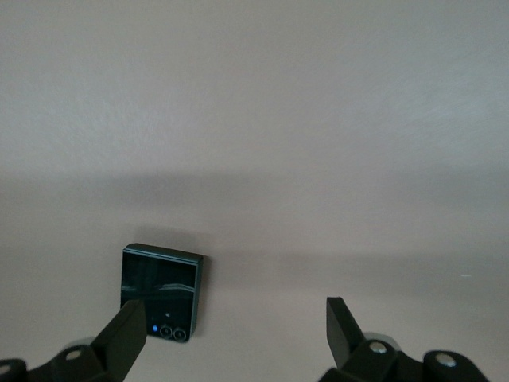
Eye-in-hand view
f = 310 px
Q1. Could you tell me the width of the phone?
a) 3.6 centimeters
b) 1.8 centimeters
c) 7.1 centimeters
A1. c) 7.1 centimeters

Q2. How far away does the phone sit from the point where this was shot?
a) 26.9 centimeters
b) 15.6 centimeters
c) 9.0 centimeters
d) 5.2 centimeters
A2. a) 26.9 centimeters

